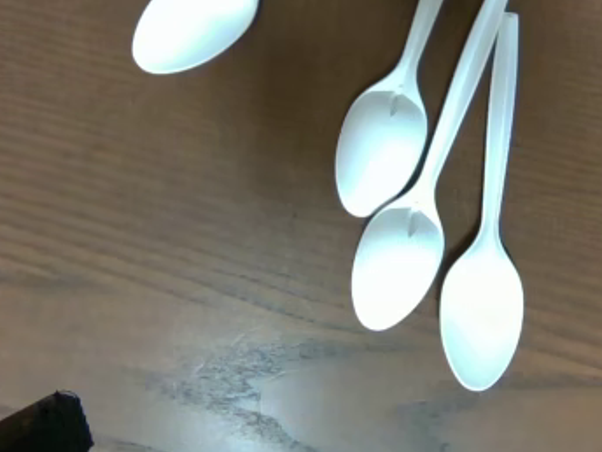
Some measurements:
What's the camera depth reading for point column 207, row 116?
25.9 centimetres

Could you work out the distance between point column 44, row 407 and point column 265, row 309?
17.6 centimetres

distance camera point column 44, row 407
8.8 centimetres

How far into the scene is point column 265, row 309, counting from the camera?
26.2 centimetres

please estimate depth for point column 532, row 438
26.0 centimetres

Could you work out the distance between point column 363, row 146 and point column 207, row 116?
7.1 centimetres

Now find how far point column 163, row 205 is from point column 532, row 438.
20.3 centimetres

